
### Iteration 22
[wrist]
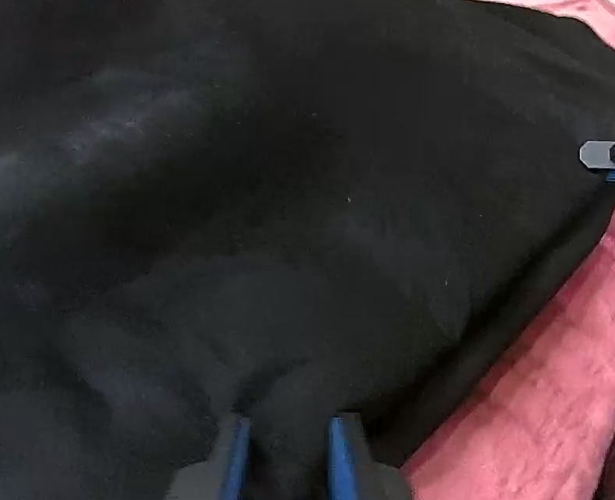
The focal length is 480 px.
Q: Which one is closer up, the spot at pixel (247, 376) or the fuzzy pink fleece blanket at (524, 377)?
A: the spot at pixel (247, 376)
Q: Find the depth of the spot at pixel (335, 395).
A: 5.6 inches
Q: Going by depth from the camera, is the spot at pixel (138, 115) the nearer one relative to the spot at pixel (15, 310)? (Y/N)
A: N
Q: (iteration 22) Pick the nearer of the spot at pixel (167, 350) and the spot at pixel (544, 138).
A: the spot at pixel (167, 350)
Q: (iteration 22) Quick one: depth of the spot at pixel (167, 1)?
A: 7.9 inches

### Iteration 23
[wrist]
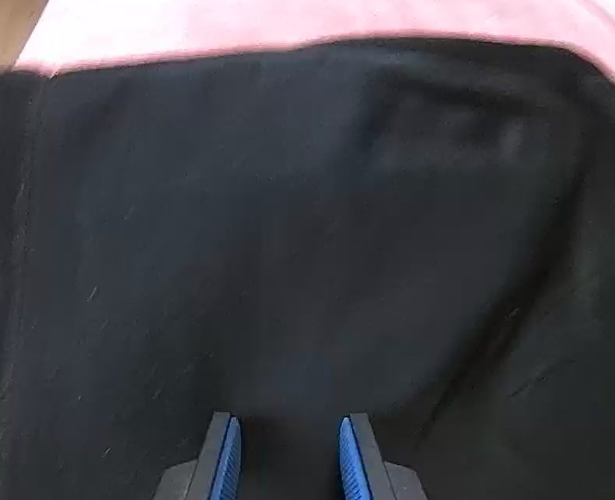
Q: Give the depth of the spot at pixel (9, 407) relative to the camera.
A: 4.9 inches
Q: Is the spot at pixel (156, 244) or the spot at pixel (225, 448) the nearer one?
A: the spot at pixel (225, 448)
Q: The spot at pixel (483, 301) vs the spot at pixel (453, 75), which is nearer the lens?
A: the spot at pixel (483, 301)
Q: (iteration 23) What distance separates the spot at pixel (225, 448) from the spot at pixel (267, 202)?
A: 3.8 inches
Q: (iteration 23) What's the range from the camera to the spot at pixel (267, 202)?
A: 6.9 inches
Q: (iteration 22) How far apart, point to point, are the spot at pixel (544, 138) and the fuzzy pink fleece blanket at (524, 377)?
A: 5.8 inches
